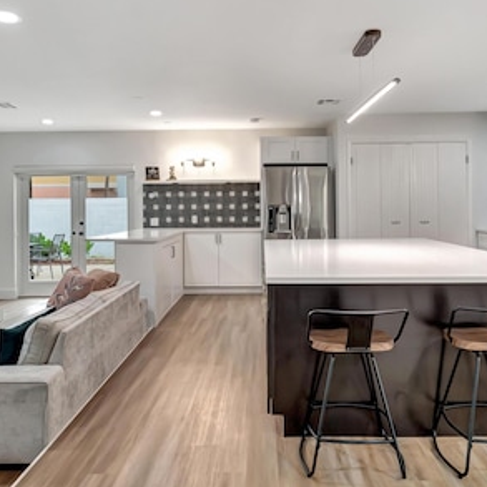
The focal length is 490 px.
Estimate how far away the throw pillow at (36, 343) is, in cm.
262.3
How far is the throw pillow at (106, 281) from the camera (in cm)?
393.2
